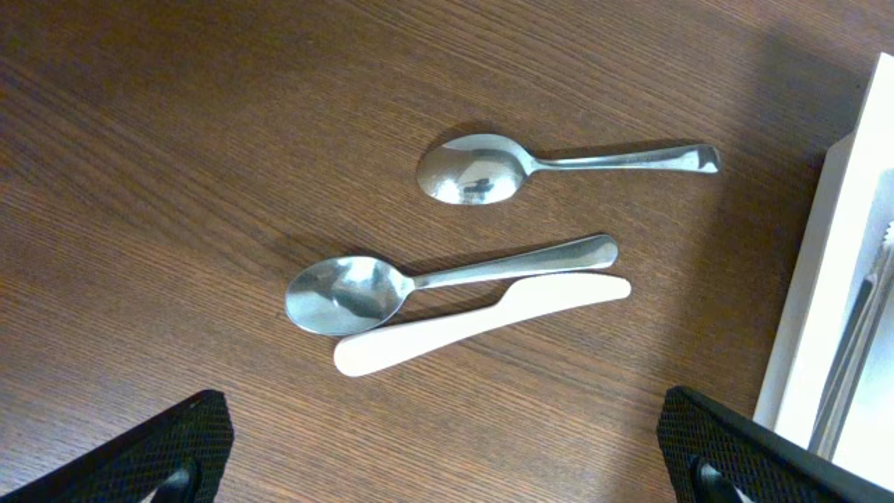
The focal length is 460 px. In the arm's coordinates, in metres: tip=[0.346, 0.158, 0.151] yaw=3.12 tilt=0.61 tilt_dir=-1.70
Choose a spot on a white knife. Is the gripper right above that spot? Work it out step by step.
White knife: pixel (373, 350)
Spot straight below the gripper: (423, 355)
Error right in the picture ≈ -0.027 m
Error up in the picture ≈ 0.003 m
Picture right, in the arm's axes = (cos(yaw), sin(yaw)) = (cos(3.12), sin(3.12)) = (-1.000, 0.022)
Picture up, in the arm's axes = (-sin(yaw), cos(yaw)) = (-0.022, -1.000)
Move = error right · picture right + error up · picture up = -0.027 · (-1.000, 0.022) + 0.003 · (-0.022, -1.000) = (0.027, -0.004) m
Goal = tip + move = (0.346, 0.158) + (0.027, -0.004) = (0.373, 0.154) m
Distance to move = √(0.027² + (-0.004)²) = 0.027 m
Lined up (within 0.02 m)? 0.027 ≥ 0.02, so no
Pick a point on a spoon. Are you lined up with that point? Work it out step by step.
Spoon: pixel (472, 172)
Spot straight below the gripper: (423, 355)
Error right in the picture ≈ 0.027 m
Error up in the picture ≈ 0.105 m
Picture right, in the arm's axes = (cos(yaw), sin(yaw)) = (cos(3.12), sin(3.12)) = (-1.000, 0.022)
Picture up, in the arm's axes = (-sin(yaw), cos(yaw)) = (-0.022, -1.000)
Move = error right · picture right + error up · picture up = 0.027 · (-1.000, 0.022) + 0.105 · (-0.022, -1.000) = (-0.029, -0.104) m
Goal = tip + move = (0.346, 0.158) + (-0.029, -0.104) = (0.317, 0.054) m
Distance to move = √((-0.029)² + (-0.104)²) = 0.108 m
Lined up (within 0.02 m)? 0.108 ≥ 0.02, so no
